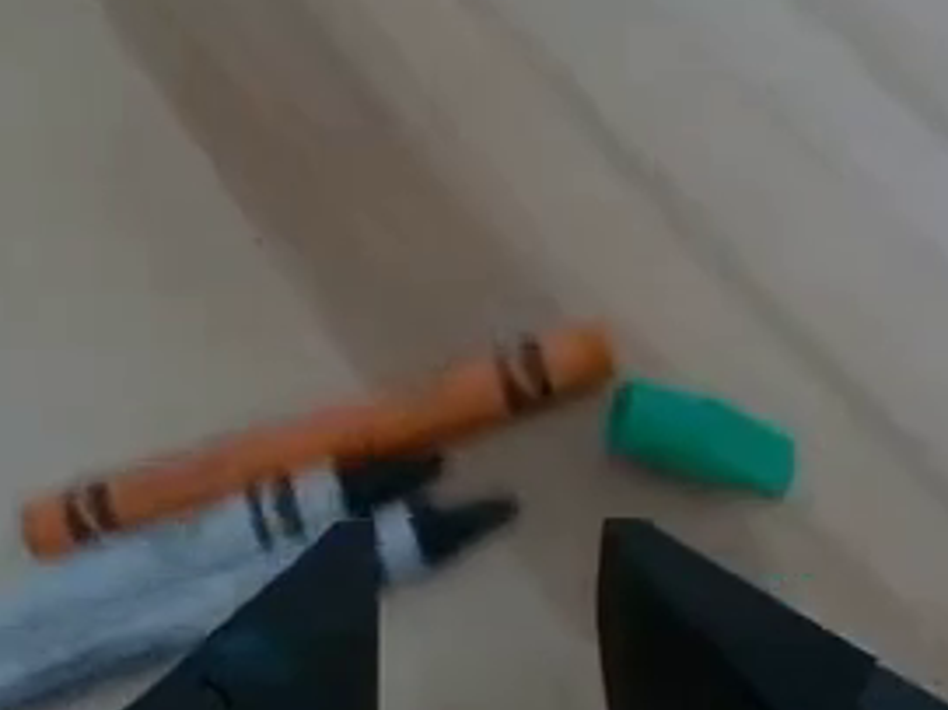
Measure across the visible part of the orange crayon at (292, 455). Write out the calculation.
Actual size ≈ 8.5 cm
Edges: (24, 543), (613, 350)
Size in the image = √((613 − 24)² + (543 − 350)²) = 620 px
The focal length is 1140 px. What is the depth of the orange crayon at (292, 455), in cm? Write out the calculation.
Distance from the camera = focal length × actual size / size in the image = 1140 × 8.5 / 620 = 15.6 cm
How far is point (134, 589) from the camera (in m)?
0.15
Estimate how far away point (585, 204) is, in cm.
16.4
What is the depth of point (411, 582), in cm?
14.8
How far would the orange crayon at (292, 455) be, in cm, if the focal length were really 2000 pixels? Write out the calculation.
Distance from the camera = focal length × actual size / size in the image = 2000 × 8.5 / 620 = 27.4 cm
